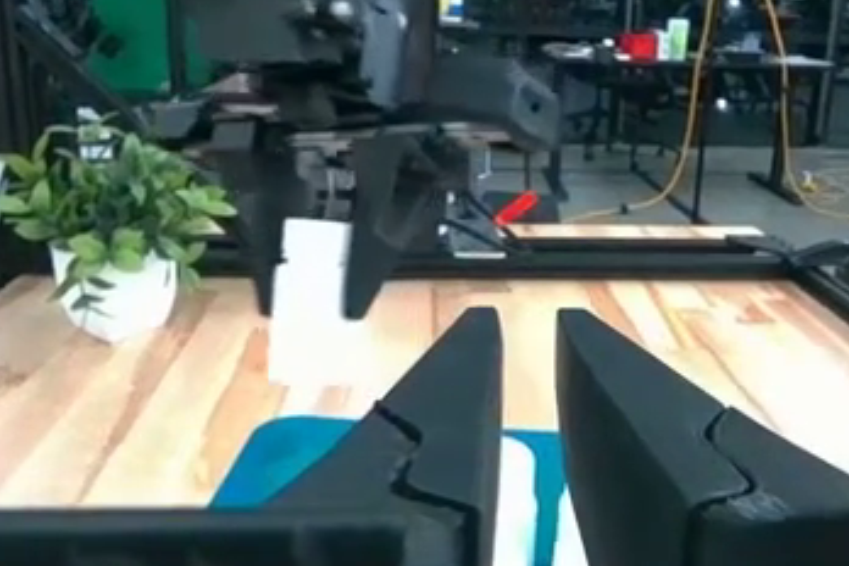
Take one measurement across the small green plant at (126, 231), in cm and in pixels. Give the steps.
Actual size ≈ 15.4 cm
Edge pixels: (5, 164), (193, 268)
Size in pixels = √((193 - 5)² + (268 - 164)²) = 215 px
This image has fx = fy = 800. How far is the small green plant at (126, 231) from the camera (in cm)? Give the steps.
Distance = focal length × actual size / size in pixels = 800 × 15.4 / 215 = 57.3 cm
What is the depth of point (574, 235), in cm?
82.7
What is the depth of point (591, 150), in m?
4.394
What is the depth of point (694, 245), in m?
0.821
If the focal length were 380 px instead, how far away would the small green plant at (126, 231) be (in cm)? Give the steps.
Distance = focal length × actual size / size in pixels = 380 × 15.4 / 215 = 27.2 cm
